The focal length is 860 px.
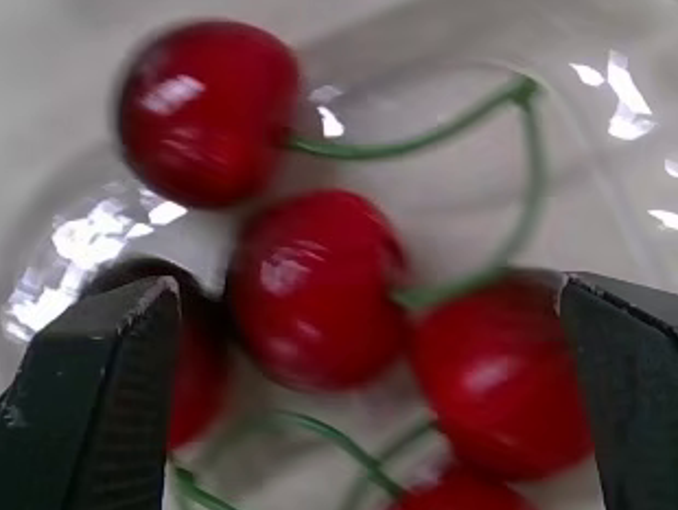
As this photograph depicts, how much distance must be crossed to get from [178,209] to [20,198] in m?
0.032

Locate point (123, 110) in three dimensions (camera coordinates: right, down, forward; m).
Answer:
(-0.036, -0.024, 0.140)

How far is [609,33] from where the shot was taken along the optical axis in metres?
0.149

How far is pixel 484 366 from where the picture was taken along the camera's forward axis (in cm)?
12.7

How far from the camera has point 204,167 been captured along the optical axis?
0.453ft

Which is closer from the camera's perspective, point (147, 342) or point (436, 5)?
point (147, 342)

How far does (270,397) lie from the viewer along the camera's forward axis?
150mm

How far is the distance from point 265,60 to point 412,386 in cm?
6.0

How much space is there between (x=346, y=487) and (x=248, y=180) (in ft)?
0.178

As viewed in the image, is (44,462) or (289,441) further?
(289,441)

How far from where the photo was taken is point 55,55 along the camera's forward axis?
0.168 meters

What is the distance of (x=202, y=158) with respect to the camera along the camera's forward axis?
0.137 m

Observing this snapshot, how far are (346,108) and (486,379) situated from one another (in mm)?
58

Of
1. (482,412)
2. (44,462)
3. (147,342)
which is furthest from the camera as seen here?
(482,412)

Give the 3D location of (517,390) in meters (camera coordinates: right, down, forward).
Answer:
(0.026, 0.020, 0.126)

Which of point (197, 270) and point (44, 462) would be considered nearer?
point (44, 462)

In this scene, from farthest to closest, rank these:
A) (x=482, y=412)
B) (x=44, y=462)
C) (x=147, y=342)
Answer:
(x=482, y=412)
(x=147, y=342)
(x=44, y=462)

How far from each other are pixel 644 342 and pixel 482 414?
0.159ft

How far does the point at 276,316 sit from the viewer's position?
0.433 ft

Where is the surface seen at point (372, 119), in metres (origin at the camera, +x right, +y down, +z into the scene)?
(0.006, -0.025, 0.156)

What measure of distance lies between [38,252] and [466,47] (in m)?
0.089

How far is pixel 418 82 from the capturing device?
15.6 centimetres

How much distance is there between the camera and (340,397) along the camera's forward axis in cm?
14.9
